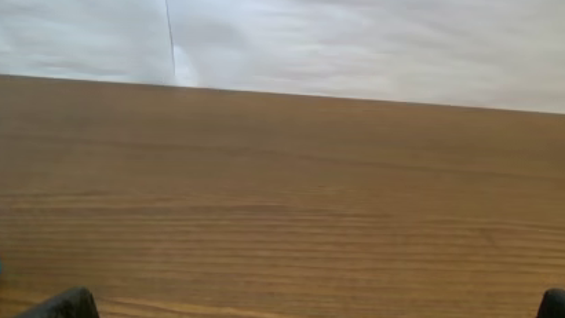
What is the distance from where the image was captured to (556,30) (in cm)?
54.5

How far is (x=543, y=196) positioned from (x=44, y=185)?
488 mm

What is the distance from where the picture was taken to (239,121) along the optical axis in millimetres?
562

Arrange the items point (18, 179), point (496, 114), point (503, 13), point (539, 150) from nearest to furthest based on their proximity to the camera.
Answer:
point (18, 179) < point (539, 150) < point (503, 13) < point (496, 114)

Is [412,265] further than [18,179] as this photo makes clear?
No

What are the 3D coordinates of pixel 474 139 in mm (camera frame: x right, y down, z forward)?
(233, -23, 530)

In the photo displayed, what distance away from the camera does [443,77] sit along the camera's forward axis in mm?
597

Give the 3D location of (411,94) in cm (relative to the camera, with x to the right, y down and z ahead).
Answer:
(17.9, -8.9, 61.5)

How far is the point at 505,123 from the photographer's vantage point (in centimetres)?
57.2

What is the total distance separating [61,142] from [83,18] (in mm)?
206

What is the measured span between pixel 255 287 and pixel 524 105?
18.68 inches

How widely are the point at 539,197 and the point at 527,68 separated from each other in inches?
8.80

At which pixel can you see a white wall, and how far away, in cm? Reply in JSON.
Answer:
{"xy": [430, 4], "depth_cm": 55.2}

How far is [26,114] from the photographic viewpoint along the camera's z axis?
0.574 meters

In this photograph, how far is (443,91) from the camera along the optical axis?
0.606 m

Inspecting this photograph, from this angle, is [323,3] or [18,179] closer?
[18,179]

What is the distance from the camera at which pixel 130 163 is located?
0.478 m

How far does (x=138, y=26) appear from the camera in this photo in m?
0.624
